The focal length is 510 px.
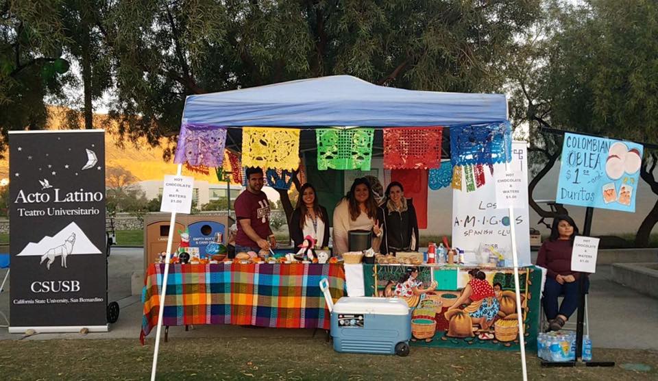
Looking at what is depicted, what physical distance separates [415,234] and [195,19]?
12.9 ft

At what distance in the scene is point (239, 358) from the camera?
4.74 metres

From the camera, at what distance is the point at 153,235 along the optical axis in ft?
24.6

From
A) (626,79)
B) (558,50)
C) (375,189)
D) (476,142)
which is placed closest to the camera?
(476,142)

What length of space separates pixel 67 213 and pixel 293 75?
408 centimetres

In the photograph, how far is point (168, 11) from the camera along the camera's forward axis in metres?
7.31

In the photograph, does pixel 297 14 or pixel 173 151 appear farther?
pixel 173 151

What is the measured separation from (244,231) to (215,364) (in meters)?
1.59

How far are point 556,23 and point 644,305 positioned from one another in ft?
21.5

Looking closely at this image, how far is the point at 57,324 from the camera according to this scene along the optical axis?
5.58 m

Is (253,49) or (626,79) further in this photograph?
(626,79)

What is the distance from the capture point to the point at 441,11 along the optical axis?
783cm

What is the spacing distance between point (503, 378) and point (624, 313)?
3.54 m

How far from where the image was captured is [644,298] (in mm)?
7801

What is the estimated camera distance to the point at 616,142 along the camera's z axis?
4562 mm

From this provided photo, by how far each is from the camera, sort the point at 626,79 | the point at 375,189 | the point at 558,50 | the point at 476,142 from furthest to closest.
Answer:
the point at 558,50, the point at 626,79, the point at 375,189, the point at 476,142

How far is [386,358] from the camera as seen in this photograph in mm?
4688

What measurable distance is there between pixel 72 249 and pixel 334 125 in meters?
3.31

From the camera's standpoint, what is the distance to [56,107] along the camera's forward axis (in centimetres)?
1060

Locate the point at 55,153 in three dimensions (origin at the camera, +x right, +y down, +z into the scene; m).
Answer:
(-2.99, -0.41, 5.60)

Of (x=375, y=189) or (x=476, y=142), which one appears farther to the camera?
(x=375, y=189)

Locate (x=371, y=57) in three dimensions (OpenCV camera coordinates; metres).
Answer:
(0.65, -2.02, 7.73)

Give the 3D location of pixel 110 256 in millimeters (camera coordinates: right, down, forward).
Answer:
(-5899, 1782, 13773)
